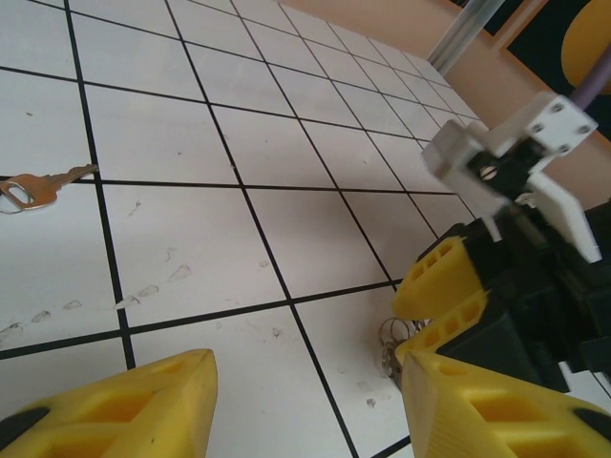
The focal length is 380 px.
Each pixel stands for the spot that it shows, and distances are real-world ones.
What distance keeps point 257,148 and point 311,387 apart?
20.4cm

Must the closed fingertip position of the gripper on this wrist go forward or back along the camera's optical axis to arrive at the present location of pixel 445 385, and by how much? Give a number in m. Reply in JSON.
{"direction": "back", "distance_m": 0.021}

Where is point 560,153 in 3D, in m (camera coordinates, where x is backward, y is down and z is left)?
(-0.147, -0.031, -0.101)

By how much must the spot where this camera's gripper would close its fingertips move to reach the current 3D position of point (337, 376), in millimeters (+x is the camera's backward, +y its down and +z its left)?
(-133, 53, -19)

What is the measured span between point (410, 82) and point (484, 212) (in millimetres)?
571

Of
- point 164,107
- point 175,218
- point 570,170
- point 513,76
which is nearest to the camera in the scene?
point 175,218

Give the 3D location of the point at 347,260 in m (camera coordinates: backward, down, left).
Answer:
(-0.296, 0.023, -0.034)

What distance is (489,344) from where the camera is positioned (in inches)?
6.50

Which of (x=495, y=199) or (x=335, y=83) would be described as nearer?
(x=495, y=199)

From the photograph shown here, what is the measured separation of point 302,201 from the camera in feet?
1.031

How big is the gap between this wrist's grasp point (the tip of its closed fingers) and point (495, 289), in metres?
0.119

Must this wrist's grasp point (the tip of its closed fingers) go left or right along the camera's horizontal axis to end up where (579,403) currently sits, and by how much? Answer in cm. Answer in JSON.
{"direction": "right", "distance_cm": 4.8}

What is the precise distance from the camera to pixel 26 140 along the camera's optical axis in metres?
0.224

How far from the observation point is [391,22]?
2.431ft

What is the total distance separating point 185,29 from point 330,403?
0.392 metres

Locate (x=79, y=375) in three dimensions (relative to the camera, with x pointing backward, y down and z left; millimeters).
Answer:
(-165, 64, 99)

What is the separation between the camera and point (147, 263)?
213 mm

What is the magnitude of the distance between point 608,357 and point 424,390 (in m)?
0.125

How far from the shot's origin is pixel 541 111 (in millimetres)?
140

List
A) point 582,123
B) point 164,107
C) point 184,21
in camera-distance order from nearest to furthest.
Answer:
point 582,123 → point 164,107 → point 184,21

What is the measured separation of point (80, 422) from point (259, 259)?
193 millimetres

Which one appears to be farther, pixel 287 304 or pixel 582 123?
pixel 287 304

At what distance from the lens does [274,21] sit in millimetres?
536

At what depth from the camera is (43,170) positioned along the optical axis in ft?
0.714

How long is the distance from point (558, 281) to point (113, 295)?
0.697 feet

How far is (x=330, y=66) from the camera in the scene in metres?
0.533
